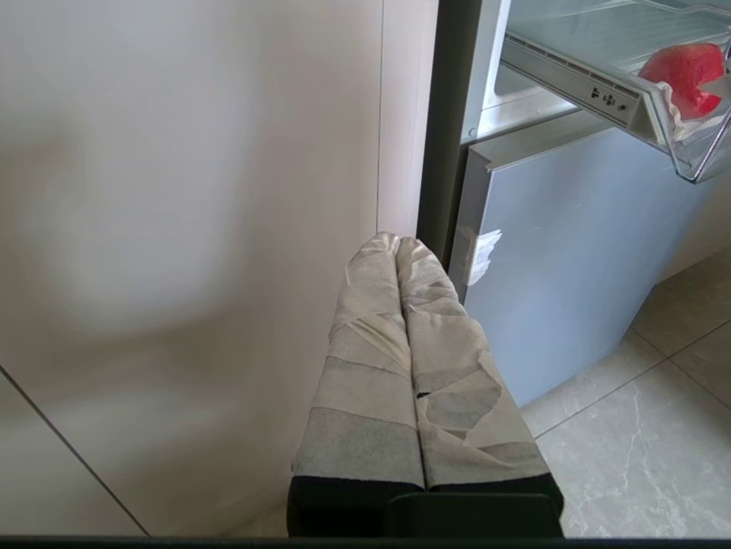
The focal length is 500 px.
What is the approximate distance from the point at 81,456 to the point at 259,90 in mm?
547

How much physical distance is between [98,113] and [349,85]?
236mm

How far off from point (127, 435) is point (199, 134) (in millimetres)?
454

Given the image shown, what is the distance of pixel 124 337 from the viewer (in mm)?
574

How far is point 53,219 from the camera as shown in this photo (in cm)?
44.6

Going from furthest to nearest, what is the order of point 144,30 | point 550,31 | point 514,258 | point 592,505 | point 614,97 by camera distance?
point 592,505
point 514,258
point 550,31
point 614,97
point 144,30

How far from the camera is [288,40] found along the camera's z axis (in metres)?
0.450

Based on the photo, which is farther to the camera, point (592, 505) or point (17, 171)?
point (592, 505)

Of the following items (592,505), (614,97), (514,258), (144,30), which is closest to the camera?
(144,30)

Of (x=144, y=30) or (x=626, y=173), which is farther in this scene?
(x=626, y=173)

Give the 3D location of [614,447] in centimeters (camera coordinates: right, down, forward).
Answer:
(56.4, 39.3, 116.8)

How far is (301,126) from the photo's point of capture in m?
0.514

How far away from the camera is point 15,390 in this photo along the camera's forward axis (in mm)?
545

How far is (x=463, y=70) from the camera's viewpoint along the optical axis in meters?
0.565

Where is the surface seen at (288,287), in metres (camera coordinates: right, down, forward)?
(-0.104, 0.016, 0.656)

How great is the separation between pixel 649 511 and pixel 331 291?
0.884 m

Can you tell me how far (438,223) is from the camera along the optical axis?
0.713 meters

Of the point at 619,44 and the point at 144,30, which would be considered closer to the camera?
the point at 144,30

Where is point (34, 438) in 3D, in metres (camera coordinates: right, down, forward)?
(-0.408, 0.201, 0.604)

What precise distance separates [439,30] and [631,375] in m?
1.077

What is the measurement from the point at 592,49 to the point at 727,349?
3.652 feet

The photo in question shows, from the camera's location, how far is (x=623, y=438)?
1183 millimetres

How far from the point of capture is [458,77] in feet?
1.886
